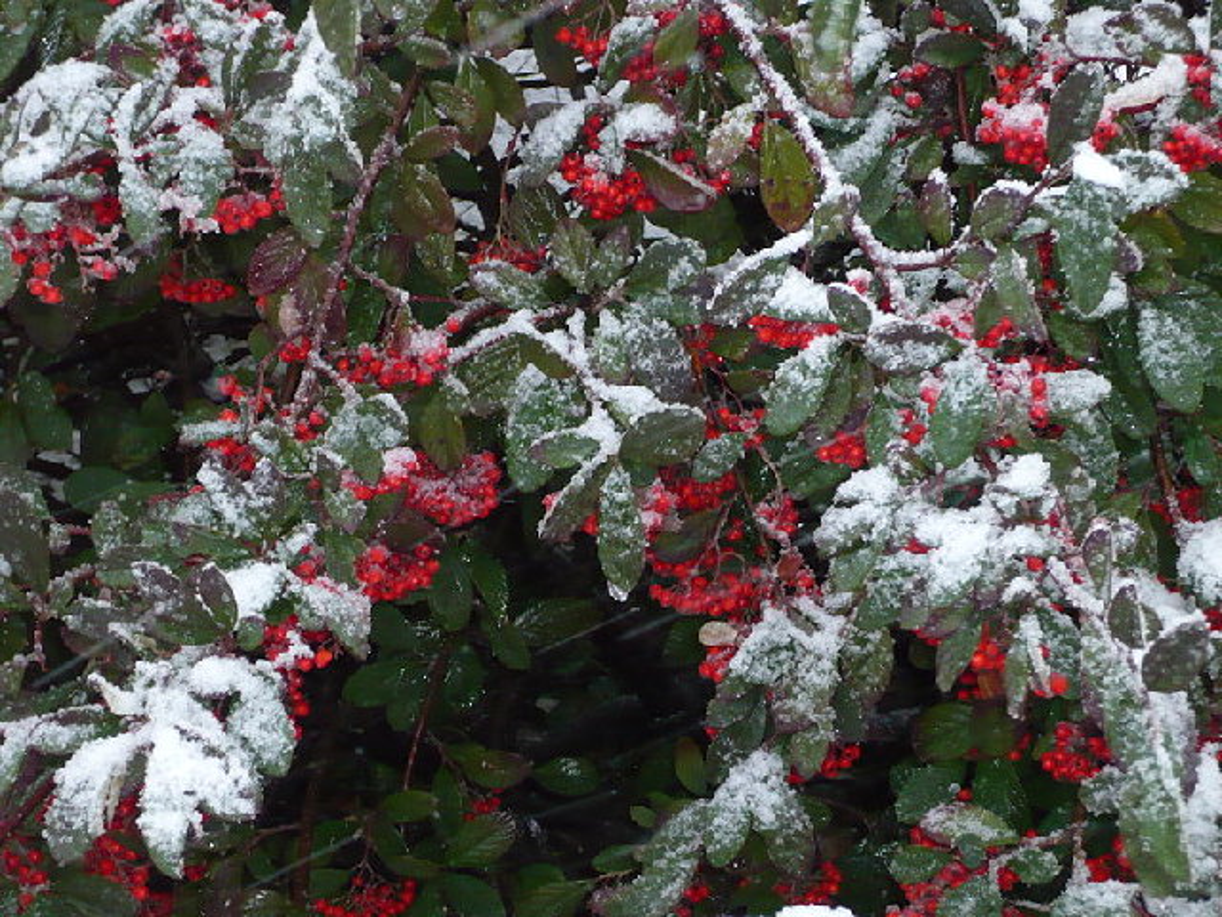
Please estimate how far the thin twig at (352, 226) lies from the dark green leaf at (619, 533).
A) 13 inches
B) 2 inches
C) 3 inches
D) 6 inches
D)
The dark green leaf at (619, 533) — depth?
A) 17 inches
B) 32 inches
B)
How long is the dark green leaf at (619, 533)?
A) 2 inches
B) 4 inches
A)
